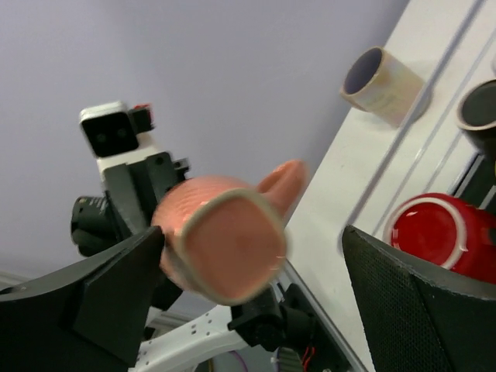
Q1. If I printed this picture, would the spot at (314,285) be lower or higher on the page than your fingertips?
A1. lower

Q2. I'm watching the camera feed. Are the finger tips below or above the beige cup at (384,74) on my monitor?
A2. below

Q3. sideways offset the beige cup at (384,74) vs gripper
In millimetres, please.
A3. right by 195

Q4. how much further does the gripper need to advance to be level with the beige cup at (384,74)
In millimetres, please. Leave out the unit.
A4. 342

